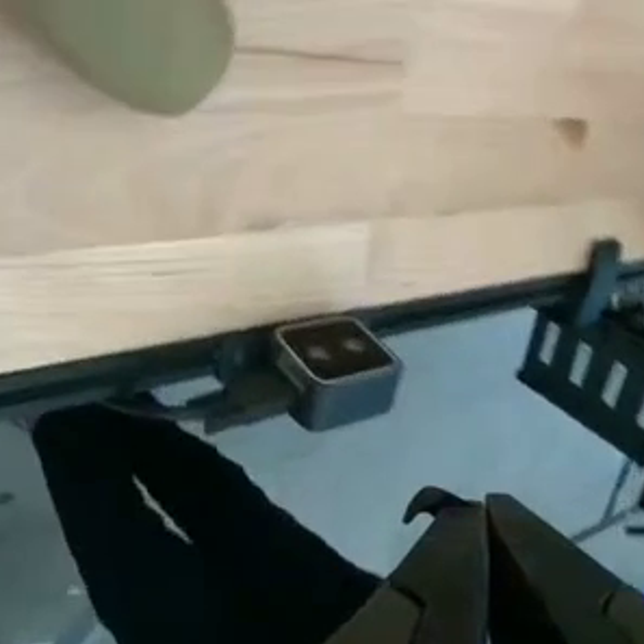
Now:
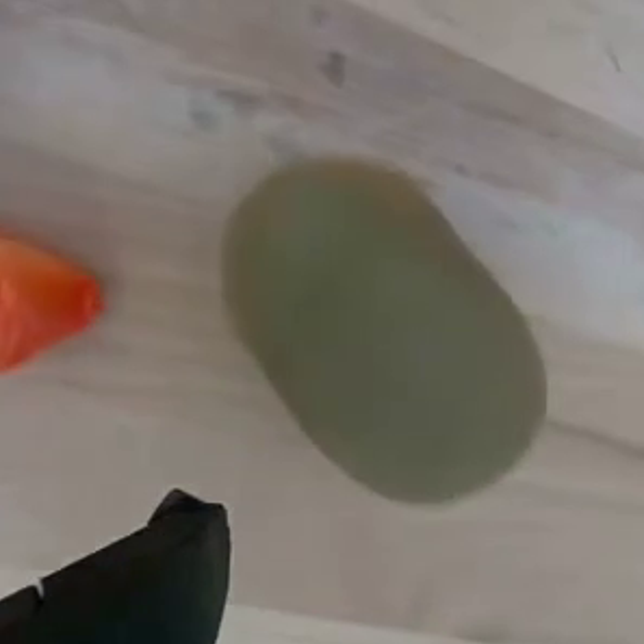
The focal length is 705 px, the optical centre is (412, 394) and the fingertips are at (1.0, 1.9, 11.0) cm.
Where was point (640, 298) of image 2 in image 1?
out of view
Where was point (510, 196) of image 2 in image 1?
out of view
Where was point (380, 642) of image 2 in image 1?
[189, 248]
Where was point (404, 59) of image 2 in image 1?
out of view
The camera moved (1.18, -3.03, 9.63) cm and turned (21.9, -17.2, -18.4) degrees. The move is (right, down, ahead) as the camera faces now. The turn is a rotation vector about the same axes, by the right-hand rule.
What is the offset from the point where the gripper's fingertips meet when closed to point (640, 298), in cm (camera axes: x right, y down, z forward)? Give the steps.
Same point in image 1: out of view, so can't triangulate
Depth: about 18.2 cm
Right of the camera = (x - centre x) * depth / focal length = (640 - 412) * 18.2 / 705 = 5.9 cm
Down from the camera = (y - centre y) * depth / focal length = (298 - 394) * 18.2 / 705 = -2.5 cm
From the fingertips = (right, down, depth) - fingertips = (5.9, -2.5, 18.2) - (1.0, 1.9, 11.0) = (4.9, -4.4, 7.2) cm
Would closing now pinch that exact spot? no
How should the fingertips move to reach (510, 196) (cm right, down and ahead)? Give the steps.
Same point in image 1: out of view, so can't triangulate
Depth: about 16.5 cm
Right of the camera = (x - centre x) * depth / focal length = (510 - 412) * 16.5 / 705 = 2.3 cm
Down from the camera = (y - centre y) * depth / focal length = (196 - 394) * 16.5 / 705 = -4.6 cm
From the fingertips = (right, down, depth) - fingertips = (2.3, -4.6, 16.5) - (1.0, 1.9, 11.0) = (1.3, -6.5, 5.5) cm
Would closing now pinch that exact spot? no
